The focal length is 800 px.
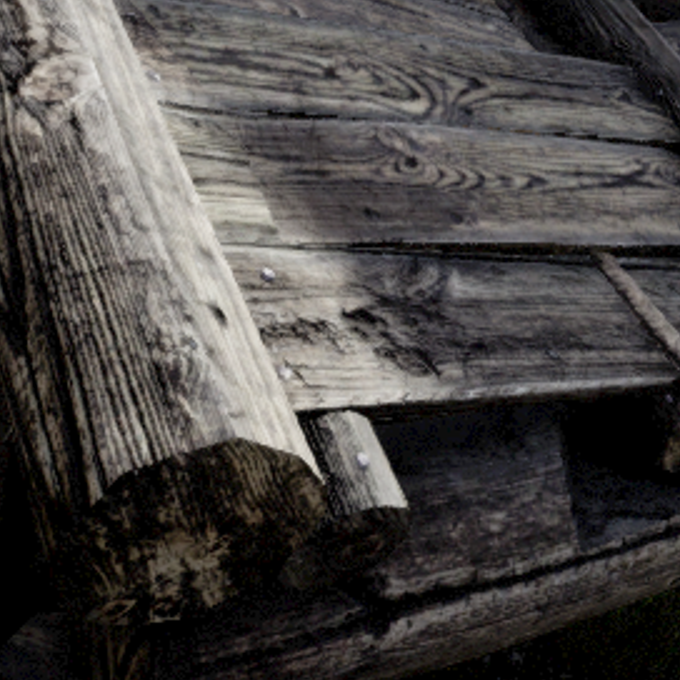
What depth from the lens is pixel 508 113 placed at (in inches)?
95.6

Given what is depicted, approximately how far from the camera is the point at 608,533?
1.95 m

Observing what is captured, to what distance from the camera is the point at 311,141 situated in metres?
1.97

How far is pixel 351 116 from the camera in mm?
2121

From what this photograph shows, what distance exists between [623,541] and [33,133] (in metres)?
1.59

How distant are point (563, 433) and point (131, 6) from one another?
4.94 ft

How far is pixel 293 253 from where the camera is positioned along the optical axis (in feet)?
5.58

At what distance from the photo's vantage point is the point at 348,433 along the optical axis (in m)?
1.44

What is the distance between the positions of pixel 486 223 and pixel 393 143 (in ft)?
1.01

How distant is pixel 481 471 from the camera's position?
5.89ft

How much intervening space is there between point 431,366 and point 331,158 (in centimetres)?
61

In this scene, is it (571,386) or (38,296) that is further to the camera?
(571,386)

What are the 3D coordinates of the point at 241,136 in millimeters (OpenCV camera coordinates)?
(-219, -445, 1899)

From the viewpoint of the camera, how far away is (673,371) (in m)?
2.01

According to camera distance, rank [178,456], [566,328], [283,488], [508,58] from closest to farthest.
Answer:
[178,456]
[283,488]
[566,328]
[508,58]

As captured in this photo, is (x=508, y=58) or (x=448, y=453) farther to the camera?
(x=508, y=58)

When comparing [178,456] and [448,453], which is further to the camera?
[448,453]

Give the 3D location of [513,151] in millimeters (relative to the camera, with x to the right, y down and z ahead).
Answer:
(485, -504, 2284)

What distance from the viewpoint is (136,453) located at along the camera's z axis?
41.4 inches

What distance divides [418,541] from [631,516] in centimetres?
70

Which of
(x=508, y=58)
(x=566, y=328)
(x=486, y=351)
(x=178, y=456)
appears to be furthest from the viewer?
(x=508, y=58)

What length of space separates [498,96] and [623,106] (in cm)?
55

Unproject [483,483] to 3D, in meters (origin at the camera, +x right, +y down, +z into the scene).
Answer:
(0.33, 0.33, 1.78)
